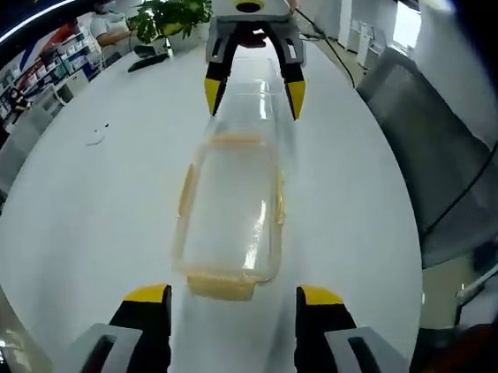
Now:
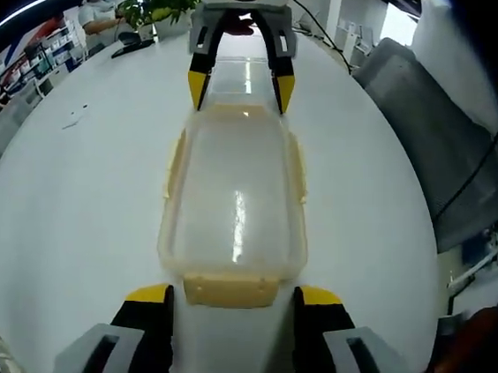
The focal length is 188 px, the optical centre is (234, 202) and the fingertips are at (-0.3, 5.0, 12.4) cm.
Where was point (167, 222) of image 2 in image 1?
[178, 235]
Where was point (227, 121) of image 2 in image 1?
[230, 152]
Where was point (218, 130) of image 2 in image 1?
[222, 162]
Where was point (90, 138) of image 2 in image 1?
[114, 155]
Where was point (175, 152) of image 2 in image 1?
[184, 183]
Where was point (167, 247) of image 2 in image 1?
[178, 253]
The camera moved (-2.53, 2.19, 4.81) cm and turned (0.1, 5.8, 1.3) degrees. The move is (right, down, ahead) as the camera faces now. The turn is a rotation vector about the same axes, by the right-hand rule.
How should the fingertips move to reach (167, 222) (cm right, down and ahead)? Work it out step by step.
Match in image 1: (178, 235)
Lens distortion: small
With the camera's turn undone = (178, 235) rotated by (-0.1, -5.8, -1.3) degrees = (157, 238)
Shift in y = 238 - 222 = 16 px
Pixels from centre = 238 - 202 = 36 px
Depth = (focal length · move down - pixels from centre · move ahead) / shift = (188 · 2.19 - 36 · 4.81) / 16 = (411.72 - 173.16) / 16 = 238.56 / 16 = 14.9 cm
Right of the camera ≈ -5.6 cm
Down from the camera ≈ 1.7 cm
From the fingertips = (right, down, depth) - fingertips = (-5.6, 1.7, 14.9) - (-0.3, 5.0, 12.4) = (-5.3, -3.3, 2.5) cm
Between the fingers? no
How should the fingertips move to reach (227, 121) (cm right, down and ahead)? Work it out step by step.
Match in image 1: (230, 152)
Lens distortion: too large to triangulate
Depth by eye ≈ 20.0 cm
Right of the camera ≈ -0.8 cm
Down from the camera ≈ -9.3 cm
From the fingertips = (right, down, depth) - fingertips = (-0.8, -9.3, 20.0) - (-0.3, 5.0, 12.4) = (-0.5, -14.3, 7.6) cm
Between the fingers? no
